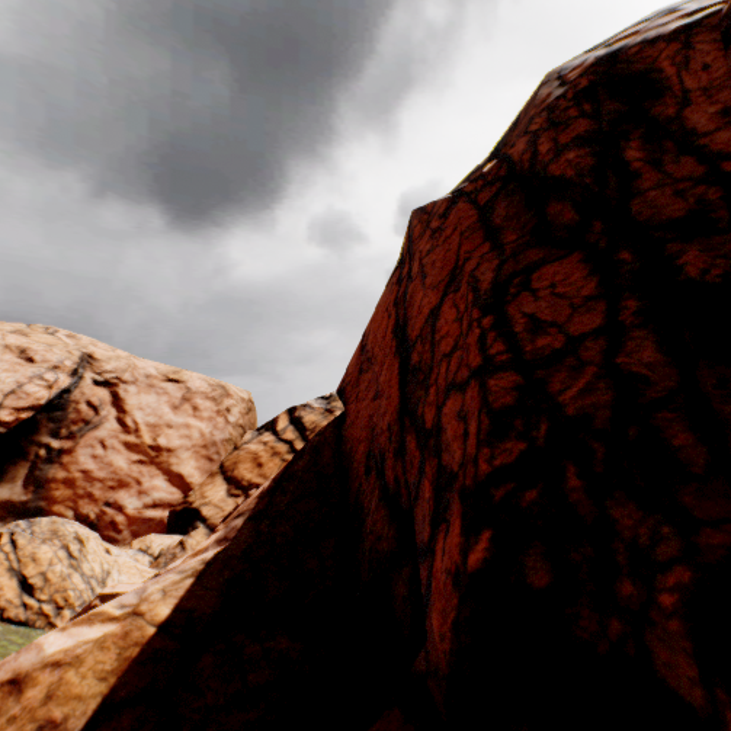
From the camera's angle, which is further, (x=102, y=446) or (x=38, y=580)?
(x=102, y=446)

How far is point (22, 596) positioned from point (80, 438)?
53.3 ft

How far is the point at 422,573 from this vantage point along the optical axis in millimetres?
6548

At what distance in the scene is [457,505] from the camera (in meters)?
6.00

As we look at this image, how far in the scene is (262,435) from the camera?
41393mm

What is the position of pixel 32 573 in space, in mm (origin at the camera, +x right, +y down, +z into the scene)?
(-15844, 9889, 21288)

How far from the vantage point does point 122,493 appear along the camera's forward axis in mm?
34468

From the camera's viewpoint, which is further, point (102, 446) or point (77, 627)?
point (102, 446)

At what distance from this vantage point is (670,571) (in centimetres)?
422

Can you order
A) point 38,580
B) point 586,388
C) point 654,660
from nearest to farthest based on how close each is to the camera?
point 654,660 < point 586,388 < point 38,580

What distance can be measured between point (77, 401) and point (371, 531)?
34085mm

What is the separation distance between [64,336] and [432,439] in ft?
139

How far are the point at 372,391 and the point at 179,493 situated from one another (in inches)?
1189

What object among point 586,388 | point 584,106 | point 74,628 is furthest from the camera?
point 74,628

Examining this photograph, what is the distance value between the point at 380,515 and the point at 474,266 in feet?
17.8

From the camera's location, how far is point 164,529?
35.1 meters

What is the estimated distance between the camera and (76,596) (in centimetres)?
2125

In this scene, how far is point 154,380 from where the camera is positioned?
3977cm

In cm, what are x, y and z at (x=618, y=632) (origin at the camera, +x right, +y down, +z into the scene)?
(238, 253, 450)

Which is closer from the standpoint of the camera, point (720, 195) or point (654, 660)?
point (654, 660)

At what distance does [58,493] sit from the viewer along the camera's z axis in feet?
107

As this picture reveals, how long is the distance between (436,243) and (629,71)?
432 cm

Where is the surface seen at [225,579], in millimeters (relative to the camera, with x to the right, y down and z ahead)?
(-3138, 4785, 10237)
